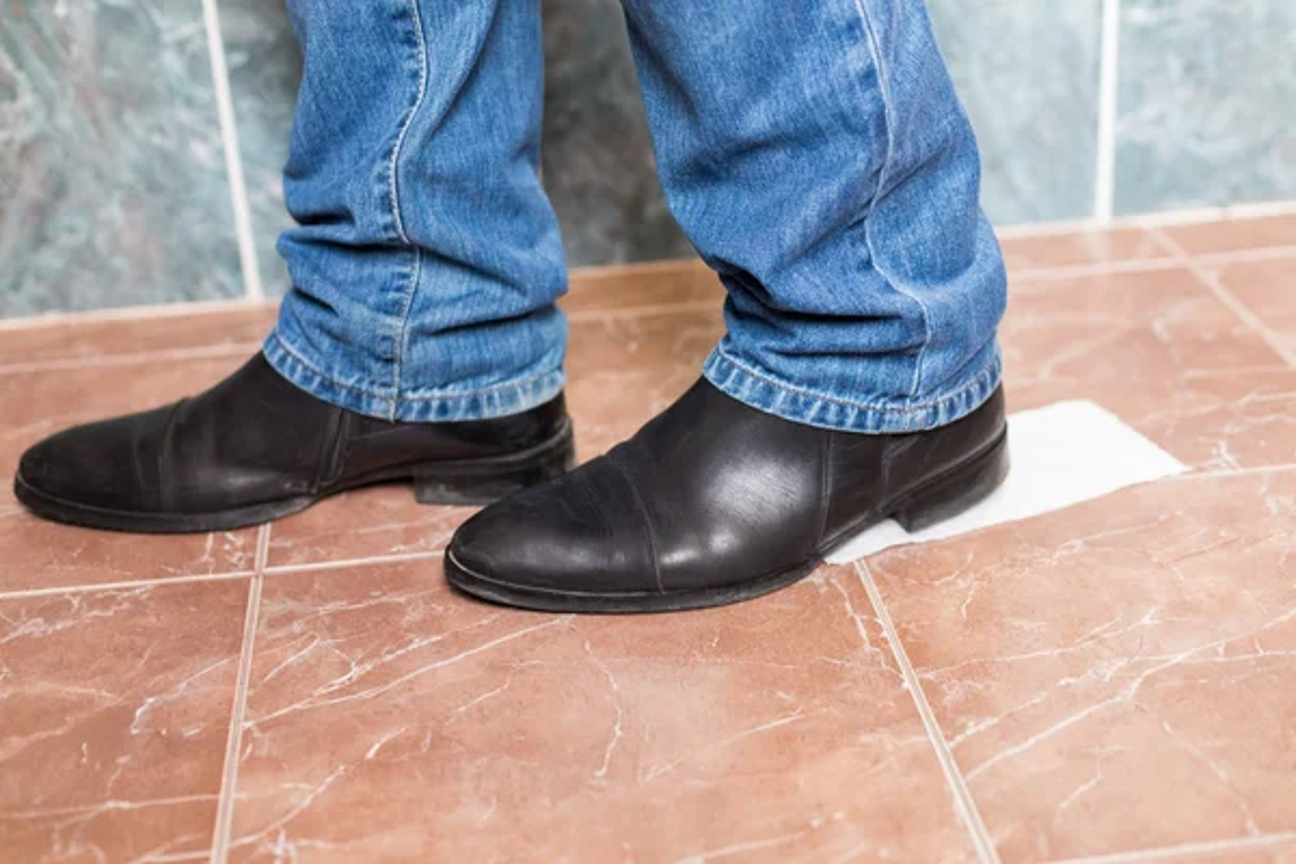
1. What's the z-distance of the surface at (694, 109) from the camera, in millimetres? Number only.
1116
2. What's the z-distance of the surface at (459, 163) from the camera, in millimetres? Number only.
1190
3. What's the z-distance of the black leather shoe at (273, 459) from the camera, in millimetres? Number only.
1249
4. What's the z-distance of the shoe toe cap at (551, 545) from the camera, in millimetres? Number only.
1147
